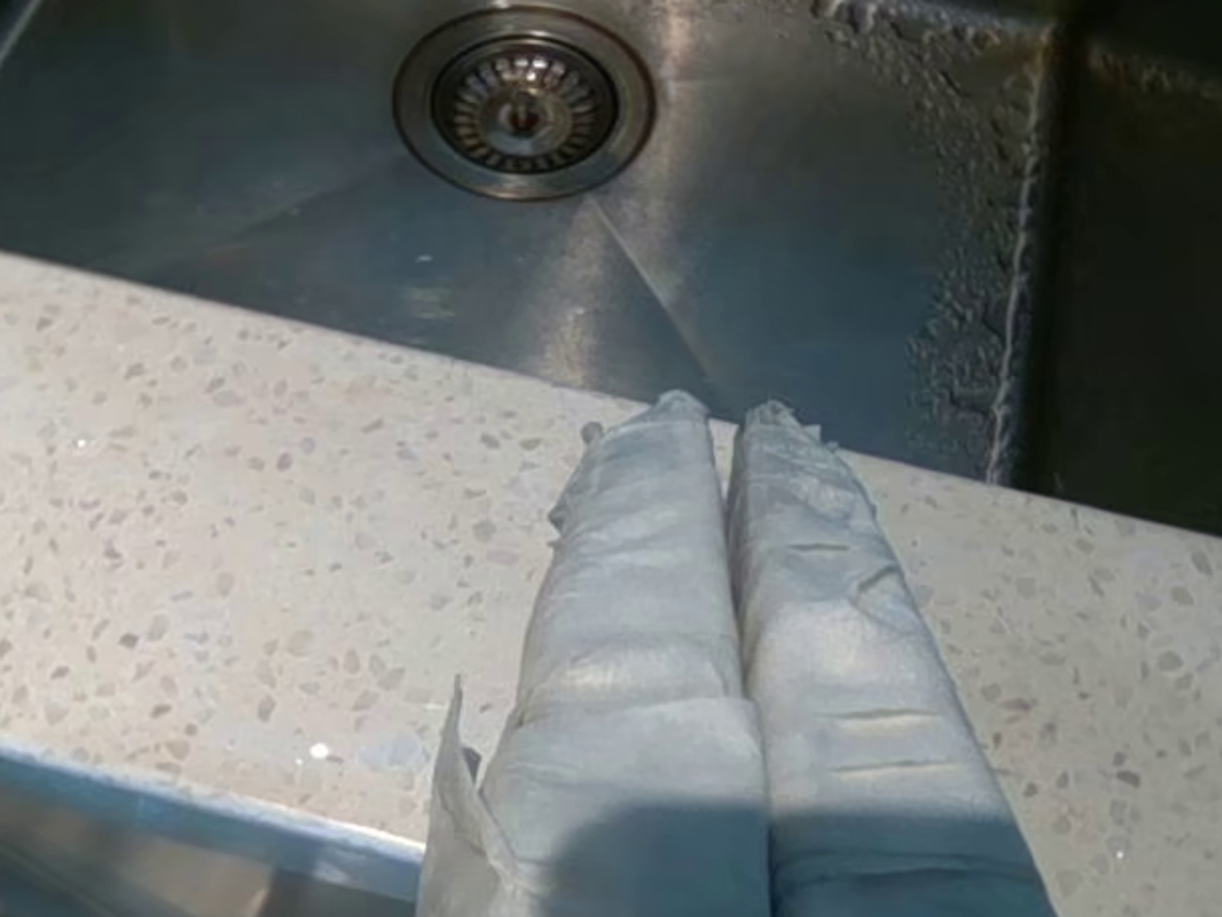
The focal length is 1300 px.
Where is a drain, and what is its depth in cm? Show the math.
Position in the image: (525, 95)
Edges: (394, 103), (650, 103)
Apparent size = 650 - 394 = 256 px
True size ~ 11.6 cm
Distance from the camera = focal length * true size / apparent size = 1300 * 11.6 / 256 = 58.9 cm
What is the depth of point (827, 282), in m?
0.549
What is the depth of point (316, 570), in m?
0.236
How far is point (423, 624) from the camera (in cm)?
23.2
